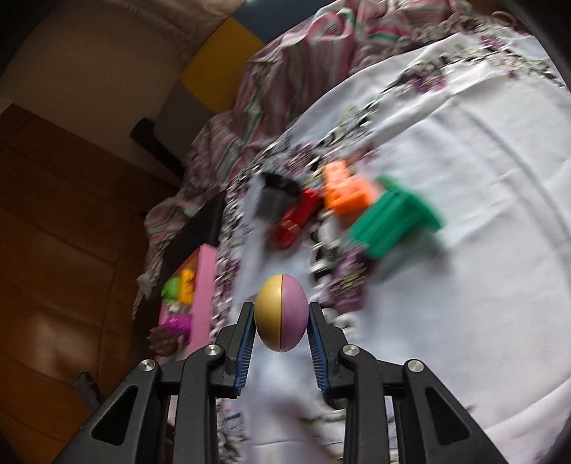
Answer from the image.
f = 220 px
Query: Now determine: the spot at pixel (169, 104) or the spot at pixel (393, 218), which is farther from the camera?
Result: the spot at pixel (169, 104)
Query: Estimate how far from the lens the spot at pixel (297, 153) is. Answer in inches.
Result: 12.6 inches
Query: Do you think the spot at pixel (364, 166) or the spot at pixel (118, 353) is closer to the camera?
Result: the spot at pixel (364, 166)
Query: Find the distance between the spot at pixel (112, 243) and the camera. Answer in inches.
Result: 41.1 inches
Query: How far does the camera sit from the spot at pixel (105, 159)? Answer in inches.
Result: 44.2 inches
